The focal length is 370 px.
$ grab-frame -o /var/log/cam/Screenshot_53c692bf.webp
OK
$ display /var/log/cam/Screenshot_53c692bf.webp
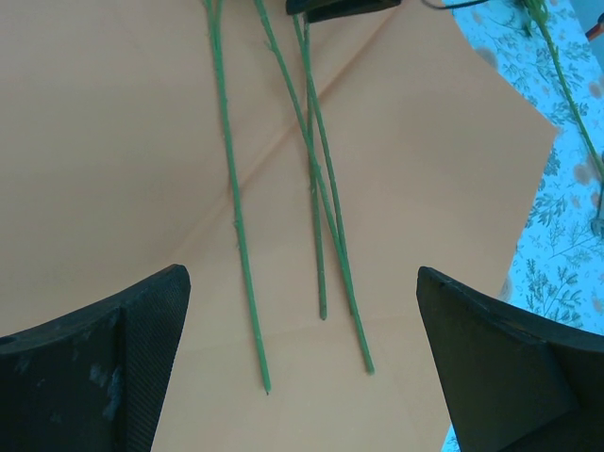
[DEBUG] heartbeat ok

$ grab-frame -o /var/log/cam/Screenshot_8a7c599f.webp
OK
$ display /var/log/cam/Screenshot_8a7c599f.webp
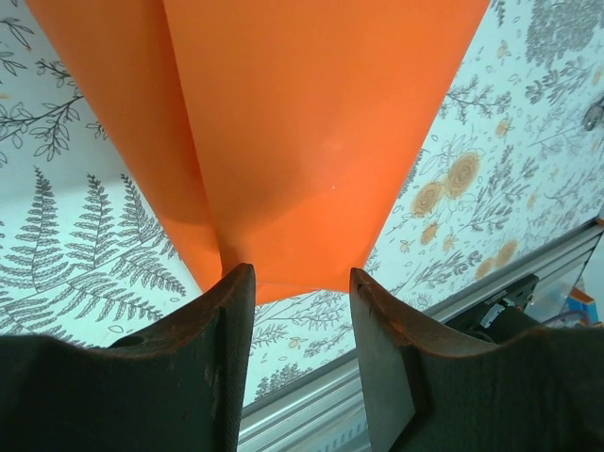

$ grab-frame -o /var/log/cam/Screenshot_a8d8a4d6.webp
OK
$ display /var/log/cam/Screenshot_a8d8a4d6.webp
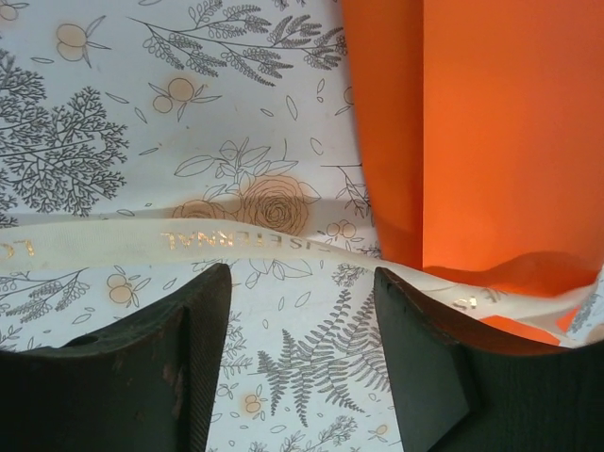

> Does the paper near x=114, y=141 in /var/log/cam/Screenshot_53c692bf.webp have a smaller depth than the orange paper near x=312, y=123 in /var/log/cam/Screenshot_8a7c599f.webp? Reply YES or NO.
NO
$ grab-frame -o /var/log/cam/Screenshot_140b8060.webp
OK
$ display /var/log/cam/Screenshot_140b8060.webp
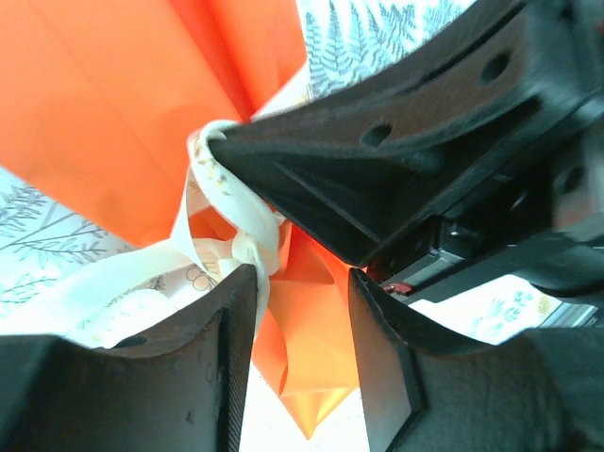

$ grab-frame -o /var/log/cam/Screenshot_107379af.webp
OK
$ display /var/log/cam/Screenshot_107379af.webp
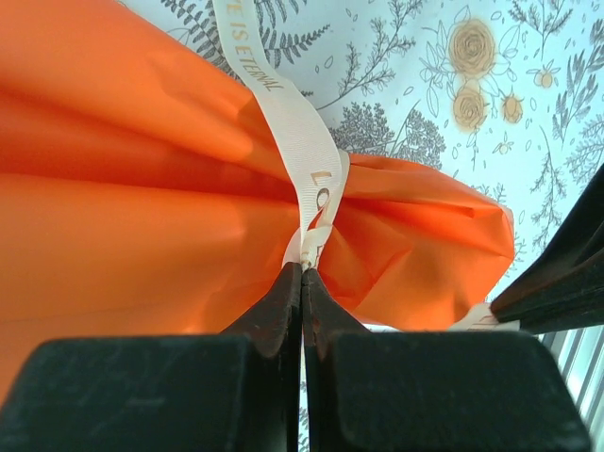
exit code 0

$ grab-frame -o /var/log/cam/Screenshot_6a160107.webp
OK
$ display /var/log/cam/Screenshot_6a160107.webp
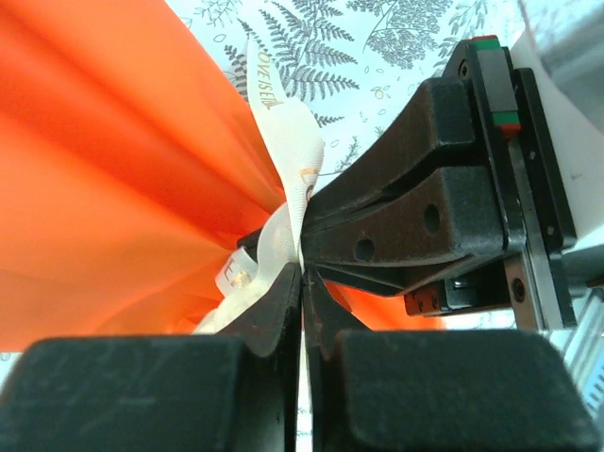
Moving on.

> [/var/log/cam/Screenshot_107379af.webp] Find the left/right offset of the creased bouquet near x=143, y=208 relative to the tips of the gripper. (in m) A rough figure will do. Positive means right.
-0.07
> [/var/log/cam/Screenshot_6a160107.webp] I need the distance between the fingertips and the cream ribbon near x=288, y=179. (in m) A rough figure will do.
0.04
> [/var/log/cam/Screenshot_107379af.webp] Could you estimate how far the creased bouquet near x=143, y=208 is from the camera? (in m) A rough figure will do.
0.17
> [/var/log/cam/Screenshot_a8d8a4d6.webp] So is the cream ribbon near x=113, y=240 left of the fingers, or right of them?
left
